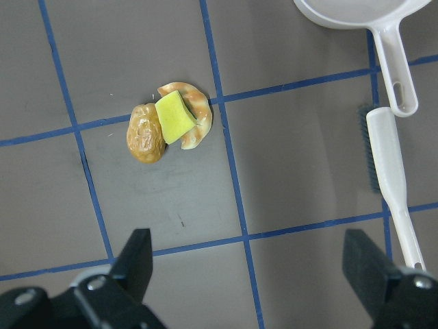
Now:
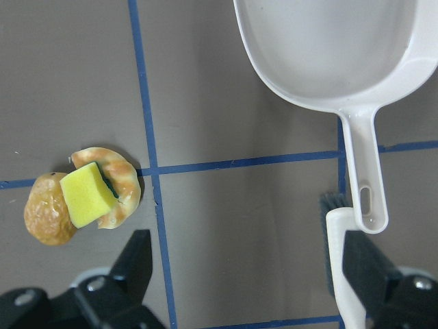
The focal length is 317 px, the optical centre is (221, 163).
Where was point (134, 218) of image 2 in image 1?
[207, 140]
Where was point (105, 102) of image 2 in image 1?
[178, 47]
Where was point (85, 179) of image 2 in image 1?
[173, 102]
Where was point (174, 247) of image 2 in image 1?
[240, 163]
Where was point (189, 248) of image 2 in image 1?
[252, 162]
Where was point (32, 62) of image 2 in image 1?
[120, 20]
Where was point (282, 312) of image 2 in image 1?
[333, 212]
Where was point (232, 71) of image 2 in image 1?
[277, 10]
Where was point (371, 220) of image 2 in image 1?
[404, 108]
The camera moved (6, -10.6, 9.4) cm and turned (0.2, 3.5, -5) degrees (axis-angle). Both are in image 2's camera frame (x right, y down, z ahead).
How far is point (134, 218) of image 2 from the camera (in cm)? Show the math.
Match in image 1: (207, 140)
Lens distortion: small
Corrected for the turn = (207, 140) rotated by (-0.2, -3.5, 5) degrees = (190, 139)
Disparity in y = 139 - 218 = -79 px
Pixels from centre = 139 - 163 = -24 px
Depth = (focal length * move down - pixels from centre * move ahead) / disparity = (317 * (-10.6) - (-24) * 9.4) / (-79) = (-3360.2 - (-225.6)) / (-79) = -3134.6 / (-79) = 39.7 cm
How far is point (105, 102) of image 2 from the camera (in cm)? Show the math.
Match in image 1: (178, 47)
Lens distortion: small
Corrected for the turn = (178, 47) rotated by (-0.2, -3.5, 5) degrees = (169, 43)
Disparity in x = 169 - 105 = 64 px
Pixels from centre = 169 - 221 = -52 px
Depth = (focal length * move right - pixels from centre * move ahead) / disparity = (317 * 6 - (-52) * 9.4) / 64 = (1902 - (-488.8)) / 64 = 2390.8 / 64 = 37.4 cm
